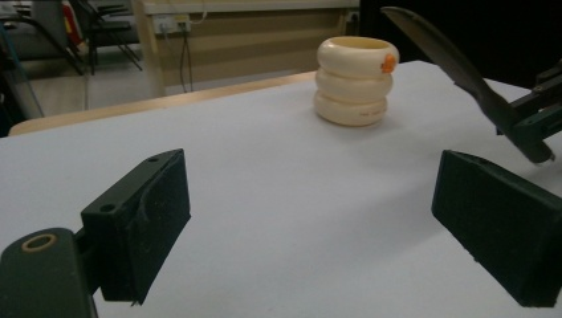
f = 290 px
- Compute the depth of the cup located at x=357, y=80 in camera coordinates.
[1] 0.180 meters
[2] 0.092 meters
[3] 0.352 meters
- [3] 0.352 meters
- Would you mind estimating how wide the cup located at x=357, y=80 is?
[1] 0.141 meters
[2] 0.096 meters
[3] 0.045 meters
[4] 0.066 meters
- [2] 0.096 meters
